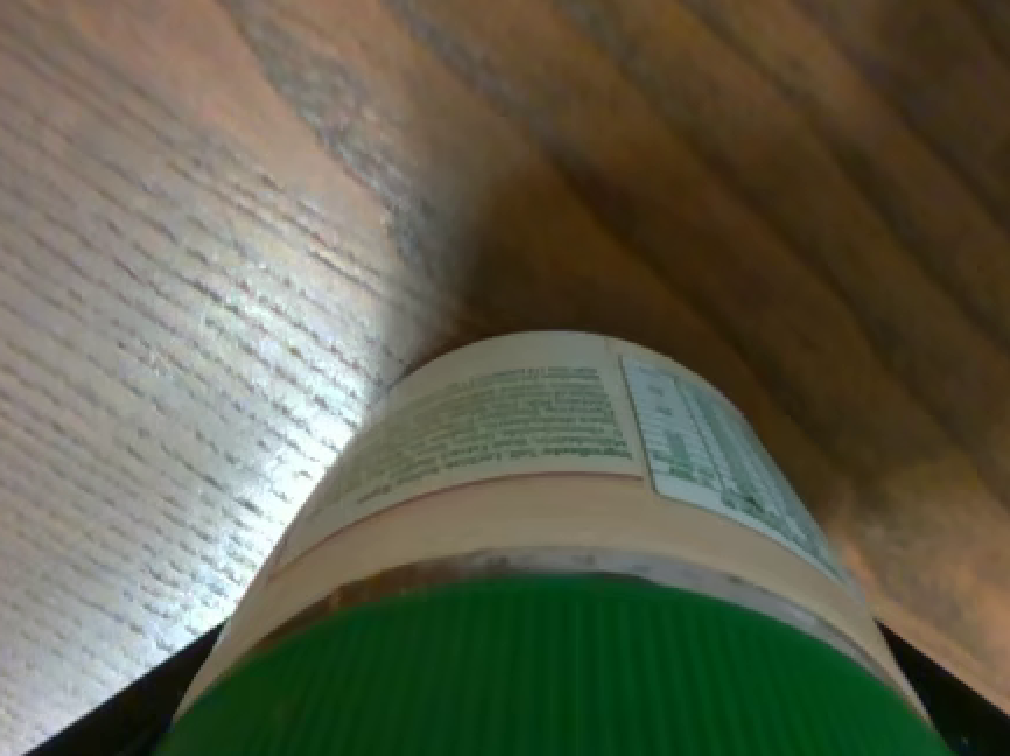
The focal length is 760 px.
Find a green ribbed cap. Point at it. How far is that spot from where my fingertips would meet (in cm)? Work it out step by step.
Where the fingertips would meet: pixel (527, 656), depth ≈ 9.5 cm
Green ribbed cap: pixel (525, 689), depth ≈ 4.8 cm
Forward = object depth − fingertip depth = 4.8 − 9.5 = -4.7 cm
Right of the fingertips ≈ 0.0 cm
Down from the fingertips ≈ -1.4 cm
Distance = √(forward² + right² + down²) = √((-4.7)² + 0.0² + (-1.4)²) = 4.9 cm
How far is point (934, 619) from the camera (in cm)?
12.1
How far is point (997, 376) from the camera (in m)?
0.11
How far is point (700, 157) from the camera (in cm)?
9.8
